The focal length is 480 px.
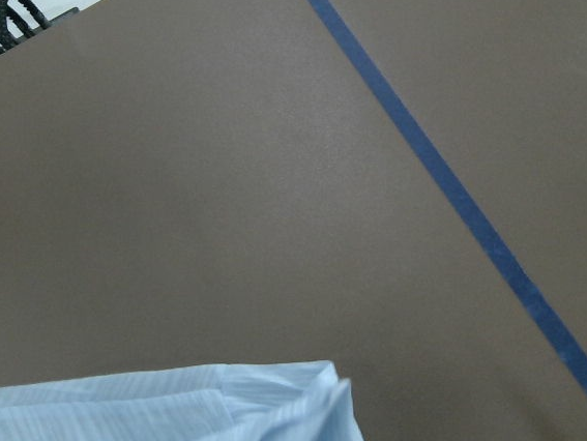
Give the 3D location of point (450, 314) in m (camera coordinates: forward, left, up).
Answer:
(0.218, -0.072, -0.043)

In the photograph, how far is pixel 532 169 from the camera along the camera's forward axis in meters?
0.233

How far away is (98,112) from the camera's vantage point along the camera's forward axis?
0.921ft

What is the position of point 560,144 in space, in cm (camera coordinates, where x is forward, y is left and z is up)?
(23.5, -13.2, 3.8)

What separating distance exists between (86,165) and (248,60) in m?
0.110

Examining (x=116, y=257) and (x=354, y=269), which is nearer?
(x=354, y=269)

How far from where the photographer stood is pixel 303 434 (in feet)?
0.650

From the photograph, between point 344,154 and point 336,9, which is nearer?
point 344,154

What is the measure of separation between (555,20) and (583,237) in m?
0.122

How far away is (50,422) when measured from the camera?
228mm

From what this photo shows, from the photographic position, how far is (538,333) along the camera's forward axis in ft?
0.690

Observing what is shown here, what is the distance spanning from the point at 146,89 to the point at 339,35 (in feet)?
0.380

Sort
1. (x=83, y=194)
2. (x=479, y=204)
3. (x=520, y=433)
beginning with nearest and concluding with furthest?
(x=520, y=433) < (x=479, y=204) < (x=83, y=194)

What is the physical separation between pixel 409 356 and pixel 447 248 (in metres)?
0.054

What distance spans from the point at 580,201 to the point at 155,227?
8.28 inches

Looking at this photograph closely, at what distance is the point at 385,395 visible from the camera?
21.1cm

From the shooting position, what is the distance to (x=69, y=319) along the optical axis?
0.244 metres

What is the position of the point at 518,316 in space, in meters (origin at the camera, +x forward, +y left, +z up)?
(0.214, -0.101, -0.043)

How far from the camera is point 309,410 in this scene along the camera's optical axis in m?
0.203

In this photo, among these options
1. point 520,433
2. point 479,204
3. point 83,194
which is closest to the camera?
point 520,433

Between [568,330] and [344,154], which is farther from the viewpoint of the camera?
[344,154]

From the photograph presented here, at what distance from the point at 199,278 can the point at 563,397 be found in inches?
6.80

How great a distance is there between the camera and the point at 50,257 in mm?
256
